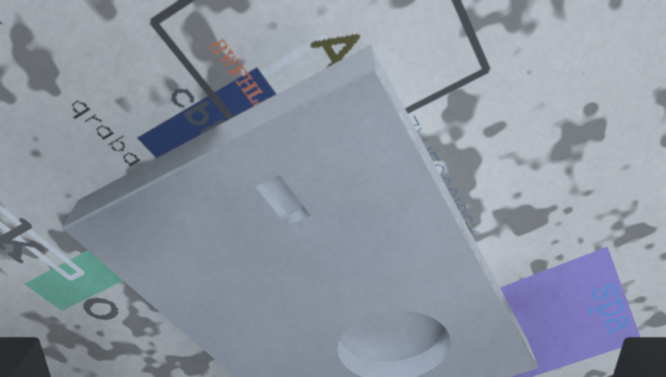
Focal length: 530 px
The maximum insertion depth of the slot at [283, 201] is 4 millimetres.
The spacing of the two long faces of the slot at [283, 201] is 6 millimetres.
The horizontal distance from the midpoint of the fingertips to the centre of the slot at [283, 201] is 24 millimetres.
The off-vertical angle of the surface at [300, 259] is 90 deg.
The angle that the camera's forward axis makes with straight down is 37 deg.
